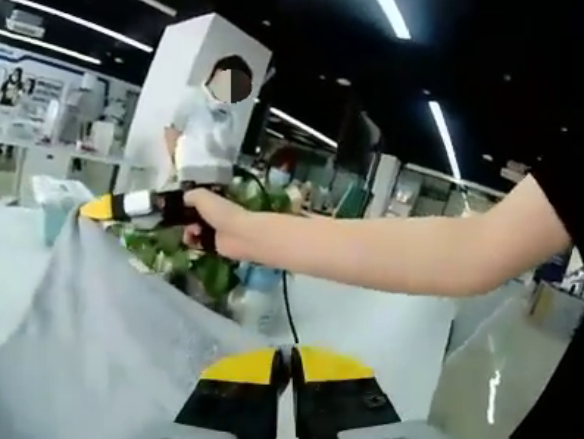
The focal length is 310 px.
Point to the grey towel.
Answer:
(34, 366)

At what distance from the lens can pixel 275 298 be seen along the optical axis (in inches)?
26.30

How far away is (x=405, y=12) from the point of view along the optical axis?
1.98 metres

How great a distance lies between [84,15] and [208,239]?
516.3 centimetres

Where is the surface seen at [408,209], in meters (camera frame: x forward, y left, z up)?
(6.395, -2.498, 0.192)

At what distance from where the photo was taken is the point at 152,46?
4193 millimetres

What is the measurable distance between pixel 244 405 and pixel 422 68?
3.70 m

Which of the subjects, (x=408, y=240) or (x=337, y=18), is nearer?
(x=408, y=240)

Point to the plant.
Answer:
(189, 264)

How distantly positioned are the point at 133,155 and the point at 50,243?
3110 millimetres

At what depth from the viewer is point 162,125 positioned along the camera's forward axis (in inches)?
120.42

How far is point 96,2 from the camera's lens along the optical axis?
2817 mm

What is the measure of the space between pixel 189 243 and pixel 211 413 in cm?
29.2

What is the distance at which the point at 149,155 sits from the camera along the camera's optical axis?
3.14m

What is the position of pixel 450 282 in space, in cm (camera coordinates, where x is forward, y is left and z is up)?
(29.6, -16.8, -6.8)

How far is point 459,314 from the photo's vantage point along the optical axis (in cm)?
106.0

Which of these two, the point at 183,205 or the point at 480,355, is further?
the point at 480,355

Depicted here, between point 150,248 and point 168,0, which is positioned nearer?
point 150,248

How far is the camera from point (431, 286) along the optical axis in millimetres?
306
